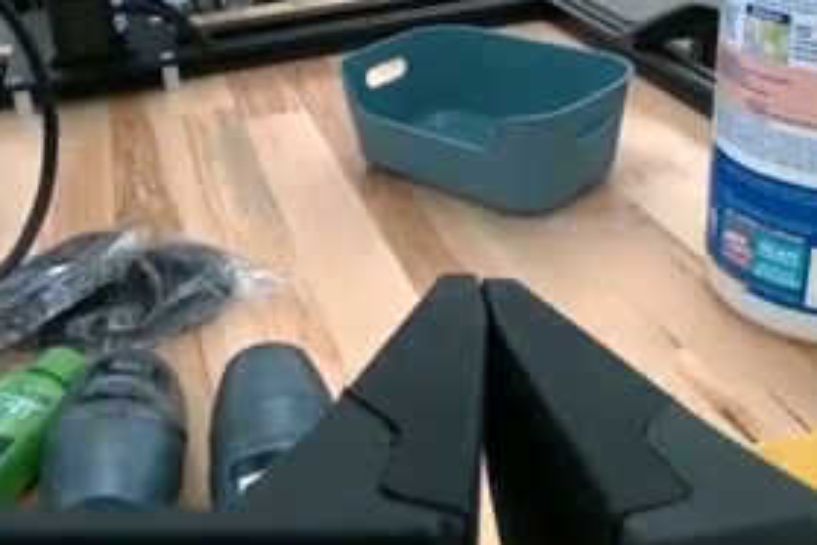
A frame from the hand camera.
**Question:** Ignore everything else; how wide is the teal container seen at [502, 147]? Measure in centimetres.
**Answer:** It's about 15.8 centimeters across.

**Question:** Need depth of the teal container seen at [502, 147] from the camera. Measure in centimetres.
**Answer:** That's 47.2 centimeters.

